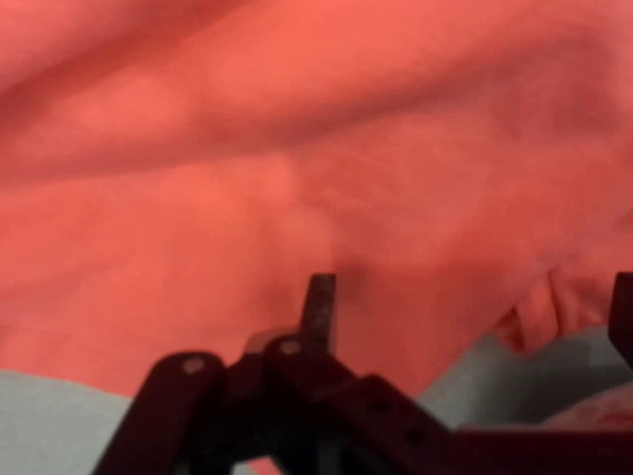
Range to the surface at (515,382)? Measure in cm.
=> 19.9 cm
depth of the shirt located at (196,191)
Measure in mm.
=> 168 mm
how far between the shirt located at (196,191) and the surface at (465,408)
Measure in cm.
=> 12.2 cm
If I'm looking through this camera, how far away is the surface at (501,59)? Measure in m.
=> 0.128 m
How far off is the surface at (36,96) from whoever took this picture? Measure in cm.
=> 13.5 cm
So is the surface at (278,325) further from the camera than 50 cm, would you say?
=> no
